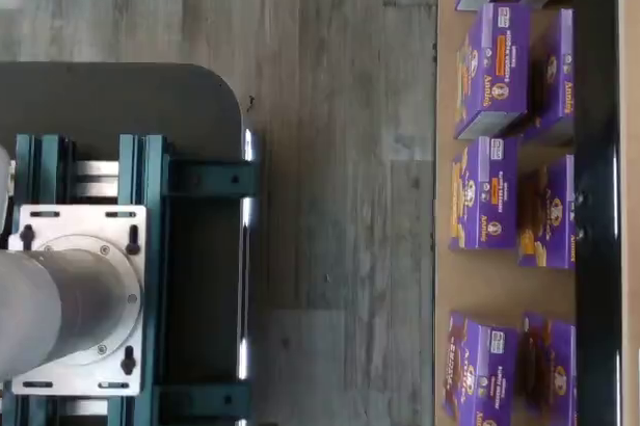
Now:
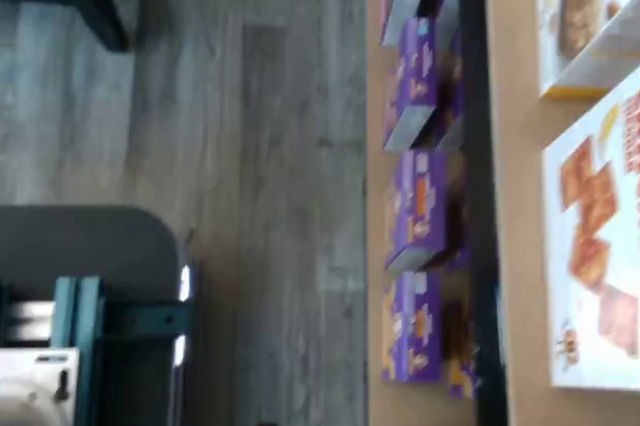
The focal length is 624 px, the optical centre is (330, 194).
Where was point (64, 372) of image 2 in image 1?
[134, 227]
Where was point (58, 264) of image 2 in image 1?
[120, 124]
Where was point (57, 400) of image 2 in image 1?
[128, 254]
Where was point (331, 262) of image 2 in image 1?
[397, 131]
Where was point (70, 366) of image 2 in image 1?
[139, 221]
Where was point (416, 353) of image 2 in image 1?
[489, 221]
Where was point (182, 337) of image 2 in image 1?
[249, 197]
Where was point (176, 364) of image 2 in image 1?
[244, 223]
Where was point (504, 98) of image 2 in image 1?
out of view
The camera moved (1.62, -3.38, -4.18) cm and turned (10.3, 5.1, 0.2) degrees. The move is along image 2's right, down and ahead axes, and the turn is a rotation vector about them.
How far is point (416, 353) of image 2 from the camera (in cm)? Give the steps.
Same point in image 1: (489, 221)
Lens distortion: small
With the camera's turn undone = (489, 221) rotated by (-10.3, -5.1, -0.2) degrees = (434, 334)
Parallax in y = 334 - 353 = -19 px
Pixels from centre = 334 - 194 = 140 px
Depth = (focal length * move down - pixels from centre * move ahead) / parallax = (624 * (-3.38) - 140 * (-4.18)) / (-19) = (-2109.12 - (-585.2)) / (-19) = -1523.92 / (-19) = 80.2 cm
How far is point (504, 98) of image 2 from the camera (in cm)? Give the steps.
Same point in image 1: out of view, so can't triangulate
Estimated depth ≈ 40.1 cm
